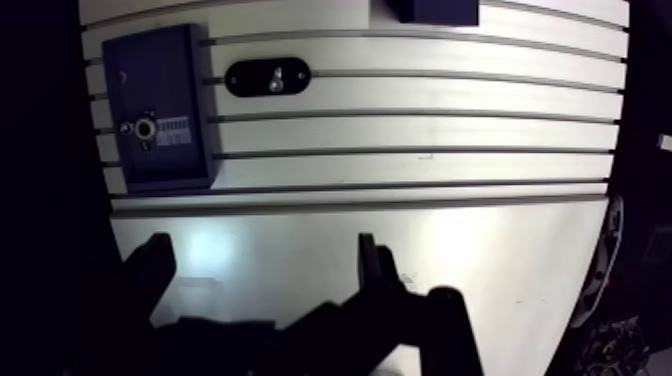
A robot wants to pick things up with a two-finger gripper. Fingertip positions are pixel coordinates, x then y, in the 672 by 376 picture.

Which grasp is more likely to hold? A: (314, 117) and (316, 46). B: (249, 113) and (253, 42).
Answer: B

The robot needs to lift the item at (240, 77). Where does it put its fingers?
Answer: [[249, 52], [253, 105]]

